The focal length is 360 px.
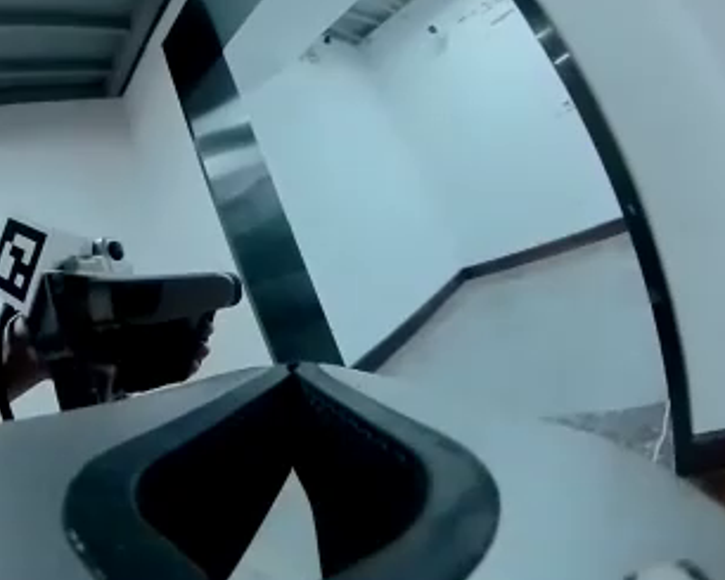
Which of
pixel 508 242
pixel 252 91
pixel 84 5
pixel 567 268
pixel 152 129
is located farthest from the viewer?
pixel 508 242

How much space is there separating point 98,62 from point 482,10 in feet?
12.804

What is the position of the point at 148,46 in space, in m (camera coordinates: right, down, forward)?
(-1.429, -1.589, 1.743)

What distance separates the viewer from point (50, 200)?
172.3 centimetres

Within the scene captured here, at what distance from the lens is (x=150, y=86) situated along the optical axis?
185.5 cm

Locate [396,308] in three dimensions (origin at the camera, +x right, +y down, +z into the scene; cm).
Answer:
(30.8, 17.3, 332.0)

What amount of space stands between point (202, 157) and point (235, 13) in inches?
37.90

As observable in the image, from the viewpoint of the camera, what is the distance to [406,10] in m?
3.578

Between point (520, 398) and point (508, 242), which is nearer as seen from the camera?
point (520, 398)

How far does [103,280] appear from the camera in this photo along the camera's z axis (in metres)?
0.211

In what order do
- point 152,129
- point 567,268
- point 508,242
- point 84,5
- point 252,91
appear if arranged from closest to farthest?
point 84,5, point 152,129, point 252,91, point 567,268, point 508,242

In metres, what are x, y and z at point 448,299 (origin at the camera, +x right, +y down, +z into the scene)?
(0.932, 0.117, 3.985)

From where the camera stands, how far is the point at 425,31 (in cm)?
357.9

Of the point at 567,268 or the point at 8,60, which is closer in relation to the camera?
the point at 8,60

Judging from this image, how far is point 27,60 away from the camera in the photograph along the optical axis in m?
1.393

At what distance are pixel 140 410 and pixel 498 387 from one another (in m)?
2.185

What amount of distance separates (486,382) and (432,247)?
215.2 cm

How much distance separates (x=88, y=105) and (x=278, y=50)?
1.626 meters

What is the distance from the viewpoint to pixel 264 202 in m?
2.040

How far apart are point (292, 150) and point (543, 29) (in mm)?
2398

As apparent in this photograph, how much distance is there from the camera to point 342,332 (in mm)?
2778

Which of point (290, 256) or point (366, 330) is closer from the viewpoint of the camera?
point (290, 256)

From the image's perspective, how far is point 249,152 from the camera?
2024 mm
